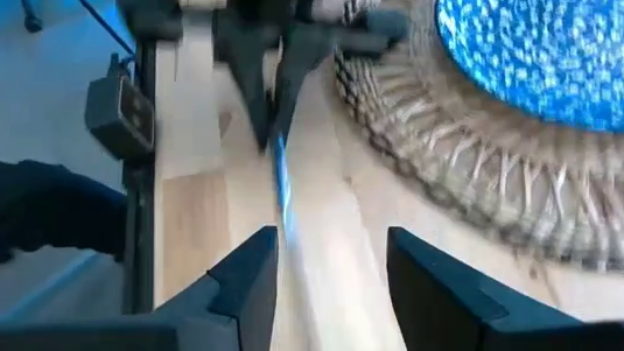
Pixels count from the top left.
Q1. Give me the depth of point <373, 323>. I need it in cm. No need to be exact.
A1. 21

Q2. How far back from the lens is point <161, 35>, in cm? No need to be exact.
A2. 24

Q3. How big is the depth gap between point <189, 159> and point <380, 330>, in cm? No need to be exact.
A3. 7

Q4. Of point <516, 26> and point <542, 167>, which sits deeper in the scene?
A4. point <516, 26>

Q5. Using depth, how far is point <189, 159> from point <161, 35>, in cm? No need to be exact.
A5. 9

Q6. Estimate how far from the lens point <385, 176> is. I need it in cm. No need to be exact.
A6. 26

